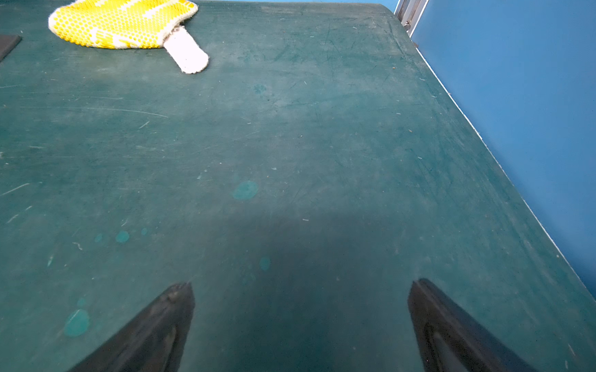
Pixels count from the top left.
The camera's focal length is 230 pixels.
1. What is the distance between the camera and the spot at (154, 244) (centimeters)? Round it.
16
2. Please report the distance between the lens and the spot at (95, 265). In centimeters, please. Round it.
15
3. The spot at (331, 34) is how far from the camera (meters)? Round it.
0.32
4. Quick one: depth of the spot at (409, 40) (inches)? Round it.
13
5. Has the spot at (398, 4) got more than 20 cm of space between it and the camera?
Yes.
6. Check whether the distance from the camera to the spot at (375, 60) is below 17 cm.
No.
